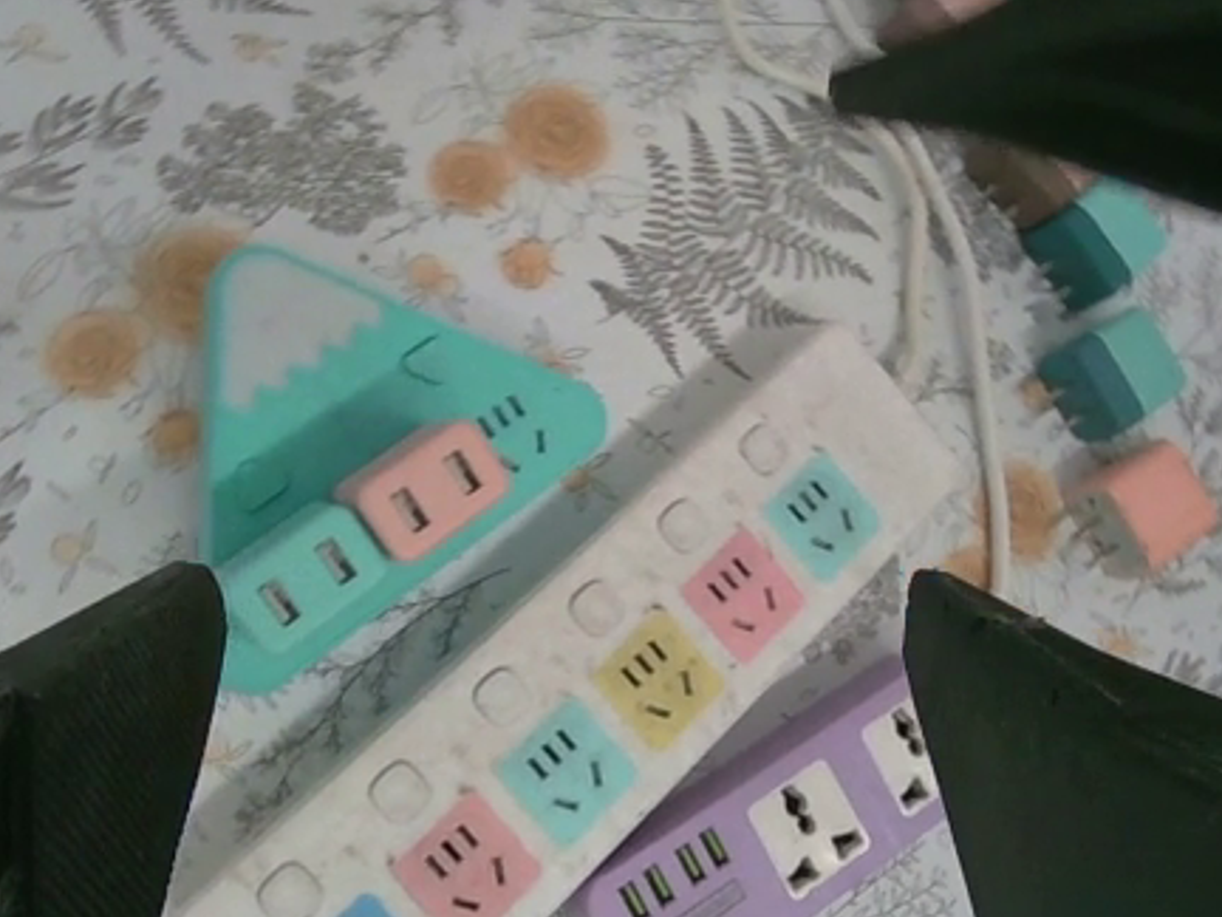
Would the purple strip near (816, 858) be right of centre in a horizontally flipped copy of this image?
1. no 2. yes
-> 1.
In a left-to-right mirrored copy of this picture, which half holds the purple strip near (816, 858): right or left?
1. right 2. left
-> 2.
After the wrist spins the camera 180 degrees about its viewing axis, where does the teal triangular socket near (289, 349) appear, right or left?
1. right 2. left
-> 1.
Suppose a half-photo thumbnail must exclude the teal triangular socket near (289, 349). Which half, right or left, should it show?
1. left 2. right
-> 2.
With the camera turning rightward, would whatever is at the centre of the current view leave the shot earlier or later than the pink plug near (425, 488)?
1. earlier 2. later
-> 2.
